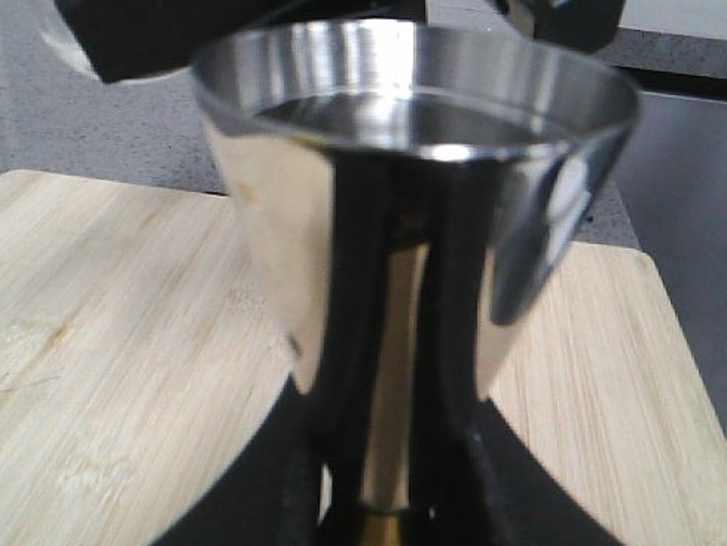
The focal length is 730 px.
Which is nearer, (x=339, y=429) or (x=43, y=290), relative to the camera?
(x=339, y=429)

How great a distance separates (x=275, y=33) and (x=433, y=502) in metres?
0.060

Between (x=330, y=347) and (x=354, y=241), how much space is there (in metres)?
0.016

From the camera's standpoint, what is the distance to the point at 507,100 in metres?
0.095

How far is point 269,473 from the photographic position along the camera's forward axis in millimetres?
81

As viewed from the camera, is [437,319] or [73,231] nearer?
[437,319]

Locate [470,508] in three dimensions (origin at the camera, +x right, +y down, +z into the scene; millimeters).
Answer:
(11, 24, 79)

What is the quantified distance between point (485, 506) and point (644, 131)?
0.767 m

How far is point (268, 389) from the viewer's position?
22.3 cm

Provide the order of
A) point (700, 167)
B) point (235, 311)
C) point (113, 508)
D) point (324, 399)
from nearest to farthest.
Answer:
point (324, 399) < point (113, 508) < point (235, 311) < point (700, 167)

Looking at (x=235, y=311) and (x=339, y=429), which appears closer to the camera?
(x=339, y=429)

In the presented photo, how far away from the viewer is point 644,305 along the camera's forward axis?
27.3 centimetres

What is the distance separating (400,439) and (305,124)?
0.038 meters

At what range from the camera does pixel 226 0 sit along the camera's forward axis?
14.7cm

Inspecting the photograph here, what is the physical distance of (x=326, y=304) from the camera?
0.070m

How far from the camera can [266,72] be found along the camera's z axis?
9.2 centimetres

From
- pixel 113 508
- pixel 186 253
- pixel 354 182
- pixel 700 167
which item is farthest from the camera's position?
pixel 700 167

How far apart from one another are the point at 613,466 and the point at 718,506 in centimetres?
2.8

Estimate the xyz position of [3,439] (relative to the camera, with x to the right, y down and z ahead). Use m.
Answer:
(-0.094, 0.043, 0.201)

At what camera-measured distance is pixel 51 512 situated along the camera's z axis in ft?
0.603

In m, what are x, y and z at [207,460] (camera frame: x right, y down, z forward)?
(-0.041, 0.049, 0.200)

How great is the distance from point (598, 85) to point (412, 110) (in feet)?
0.081

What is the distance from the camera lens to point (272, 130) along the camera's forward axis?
0.060 m
